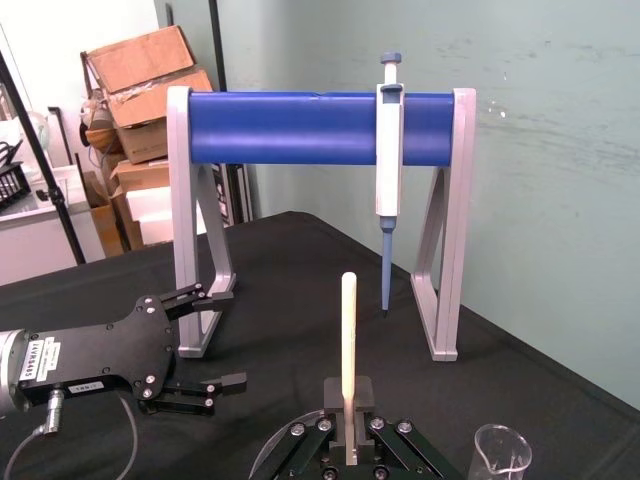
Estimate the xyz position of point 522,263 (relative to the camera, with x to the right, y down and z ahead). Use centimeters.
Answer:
(37.6, 3.2, 74.1)

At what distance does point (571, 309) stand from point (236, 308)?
0.58m

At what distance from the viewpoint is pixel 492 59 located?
2.229 feet

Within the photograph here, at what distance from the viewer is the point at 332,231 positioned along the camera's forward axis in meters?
0.73

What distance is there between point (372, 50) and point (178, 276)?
0.74m

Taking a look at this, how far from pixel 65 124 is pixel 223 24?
118.7 cm

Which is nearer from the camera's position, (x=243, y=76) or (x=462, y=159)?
(x=462, y=159)

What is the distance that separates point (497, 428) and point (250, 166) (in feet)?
4.99

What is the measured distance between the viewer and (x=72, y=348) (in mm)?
279

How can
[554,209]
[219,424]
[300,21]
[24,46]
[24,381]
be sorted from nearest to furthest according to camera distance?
1. [24,381]
2. [219,424]
3. [554,209]
4. [300,21]
5. [24,46]

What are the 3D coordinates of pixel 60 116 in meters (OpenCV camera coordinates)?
(-1.404, -0.693, 2.080)

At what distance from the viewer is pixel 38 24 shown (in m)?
1.90

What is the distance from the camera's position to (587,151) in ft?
1.95

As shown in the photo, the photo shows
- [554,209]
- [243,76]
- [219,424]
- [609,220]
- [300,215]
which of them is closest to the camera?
[219,424]

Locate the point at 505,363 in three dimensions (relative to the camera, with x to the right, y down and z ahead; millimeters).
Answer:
(201, 129, 432)

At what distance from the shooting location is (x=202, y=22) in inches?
66.69

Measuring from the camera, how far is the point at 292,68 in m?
1.20

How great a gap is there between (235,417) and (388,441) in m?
0.27

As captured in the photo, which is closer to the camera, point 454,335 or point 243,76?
point 454,335

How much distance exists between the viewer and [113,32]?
2087 millimetres

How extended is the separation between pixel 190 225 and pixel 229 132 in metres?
0.10

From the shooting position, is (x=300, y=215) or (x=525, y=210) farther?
(x=300, y=215)

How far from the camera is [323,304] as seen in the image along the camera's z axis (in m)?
0.53
